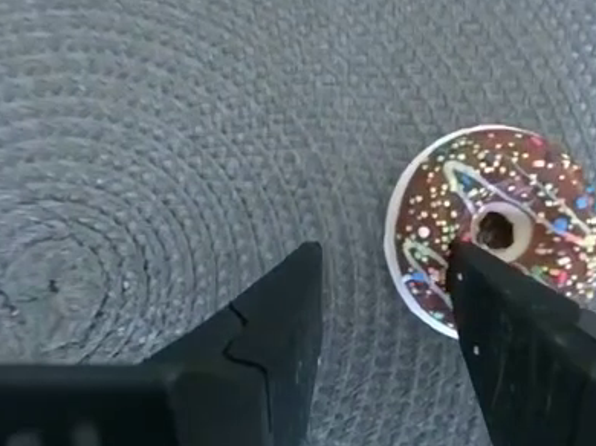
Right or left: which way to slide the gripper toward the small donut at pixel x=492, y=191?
Right.
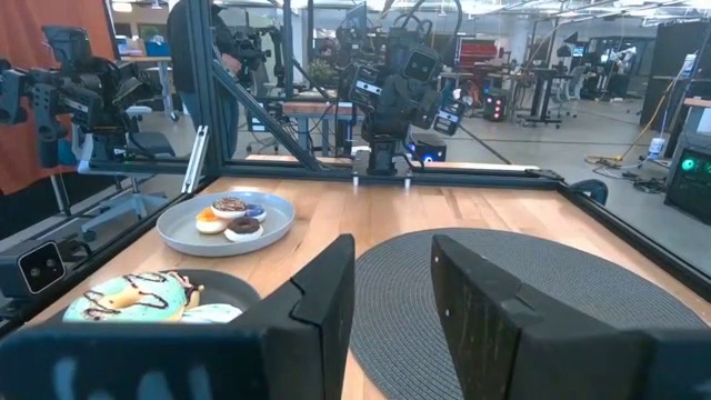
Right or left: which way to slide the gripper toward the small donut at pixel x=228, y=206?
Left.
